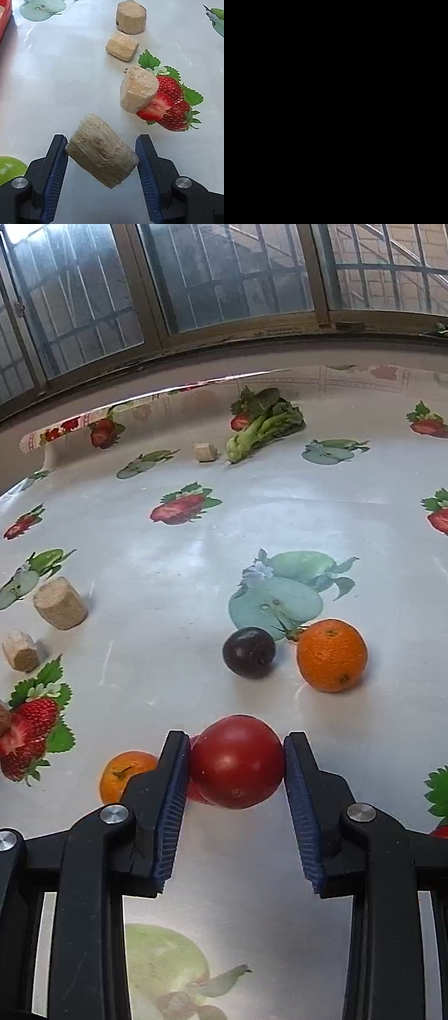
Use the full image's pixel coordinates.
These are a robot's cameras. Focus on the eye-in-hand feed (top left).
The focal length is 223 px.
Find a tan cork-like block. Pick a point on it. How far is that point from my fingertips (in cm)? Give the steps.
Where the fingertips would meet: at (100, 141), depth ≈ 13.1 cm
Tan cork-like block: at (100, 160), depth ≈ 10.2 cm
Forward = object depth − fingertip depth = 10.2 − 13.1 = -2.9 cm
Right of the fingertips ≈ 0.0 cm
Down from the fingertips ≈ 0.2 cm
Straight-line distance = √(forward² + right² + down²) = √((-2.9)² + 0.0² + 0.2²) = 2.9 cm
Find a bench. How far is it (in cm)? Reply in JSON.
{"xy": [76, 63], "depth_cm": 21.7}
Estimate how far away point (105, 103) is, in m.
0.192
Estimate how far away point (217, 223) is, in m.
0.062
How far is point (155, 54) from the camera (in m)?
0.235
